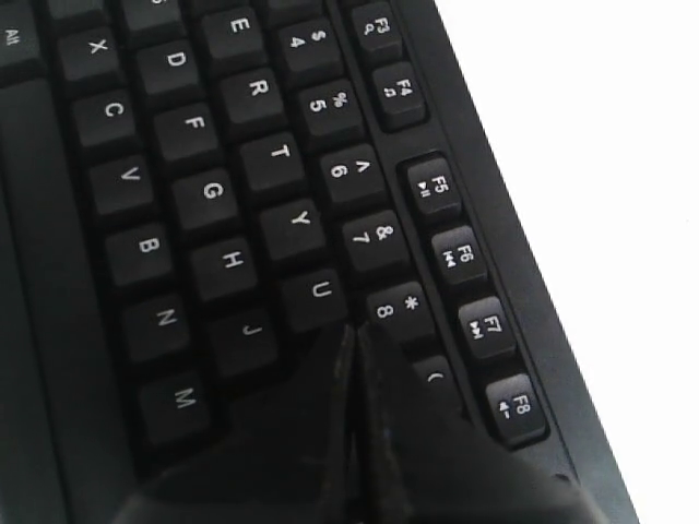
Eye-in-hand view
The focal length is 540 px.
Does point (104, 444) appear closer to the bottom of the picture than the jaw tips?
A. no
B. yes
B

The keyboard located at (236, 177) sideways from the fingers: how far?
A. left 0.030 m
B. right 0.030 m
A

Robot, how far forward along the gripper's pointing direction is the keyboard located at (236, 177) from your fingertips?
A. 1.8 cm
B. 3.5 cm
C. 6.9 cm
B

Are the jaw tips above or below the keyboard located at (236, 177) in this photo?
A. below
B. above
A

